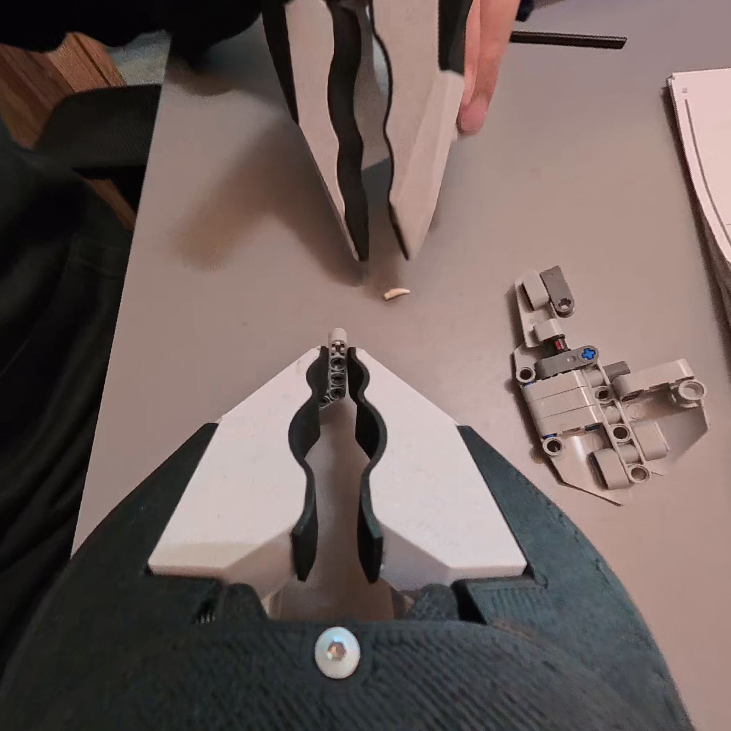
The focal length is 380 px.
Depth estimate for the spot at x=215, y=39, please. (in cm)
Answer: 26.8 centimeters
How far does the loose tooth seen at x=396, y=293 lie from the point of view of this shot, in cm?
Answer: 20.3 centimeters
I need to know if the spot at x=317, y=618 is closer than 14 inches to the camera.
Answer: yes
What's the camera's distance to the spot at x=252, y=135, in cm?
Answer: 26.0 centimeters
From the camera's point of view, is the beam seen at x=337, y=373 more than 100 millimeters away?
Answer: yes
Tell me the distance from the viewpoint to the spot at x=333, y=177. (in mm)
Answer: 175 millimeters
